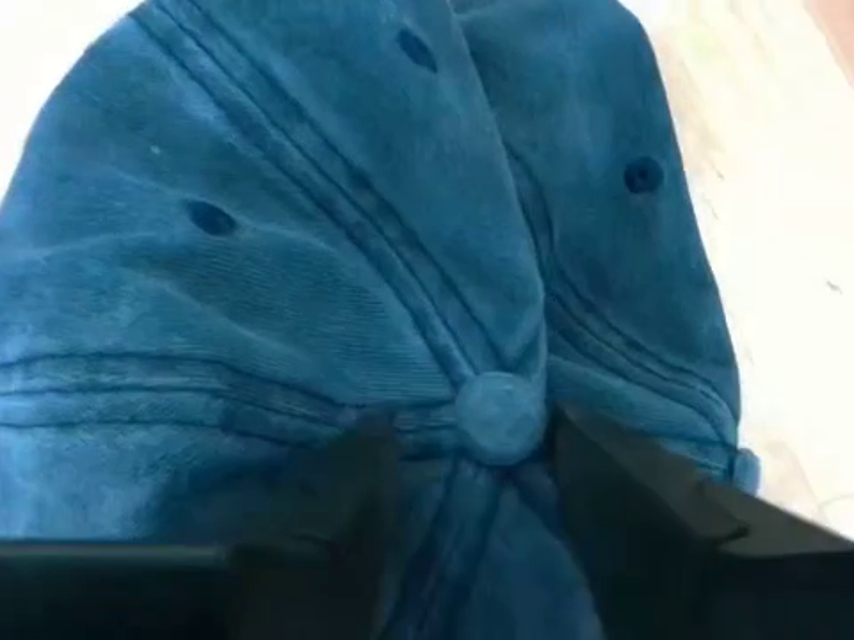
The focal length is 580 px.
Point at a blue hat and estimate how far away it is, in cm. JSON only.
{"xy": [344, 219], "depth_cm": 10.9}
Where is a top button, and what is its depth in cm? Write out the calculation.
Pixel: (502, 408)
Edge pixels: (500, 372), (500, 464)
Span in the image = 464 - 372 = 92 px
Actual span ~ 1.7 cm
Depth = focal length * actual span / span in the image = 580 * 1.7 / 92 = 10.7 cm
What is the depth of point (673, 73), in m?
0.152
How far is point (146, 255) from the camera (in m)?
0.101
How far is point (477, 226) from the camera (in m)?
0.112
